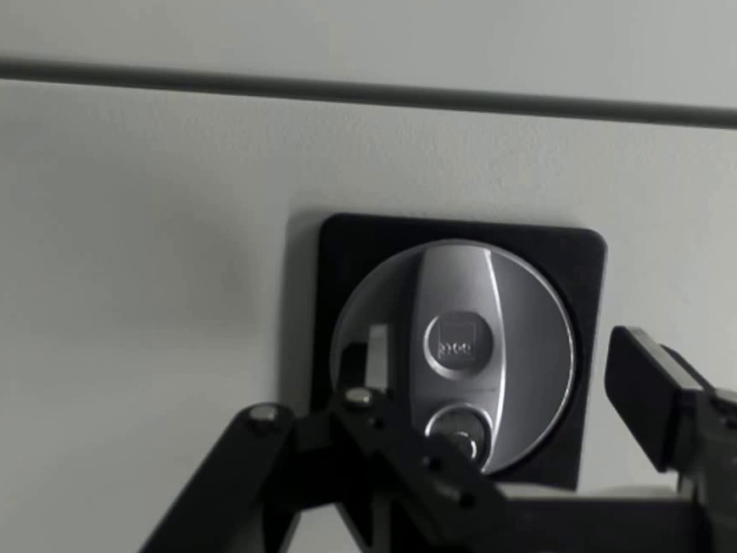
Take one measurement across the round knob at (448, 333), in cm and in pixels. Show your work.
Actual size ≈ 7.3 cm
Edge pixels: (360, 283), (567, 402)
Apparent size = √((567 − 360)² + (402 − 283)²) = 239 px
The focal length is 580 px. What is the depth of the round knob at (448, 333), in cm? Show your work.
Depth = focal length × actual size ÷ apparent size = 580 × 7.3 ÷ 239 = 17.7 cm
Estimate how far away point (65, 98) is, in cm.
17.2
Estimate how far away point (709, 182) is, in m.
0.178
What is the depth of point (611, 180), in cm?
17.7
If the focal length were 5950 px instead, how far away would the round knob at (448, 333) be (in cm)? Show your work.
Depth = focal length × actual size ÷ apparent size = 5950 × 7.3 ÷ 239 = 181.7 cm
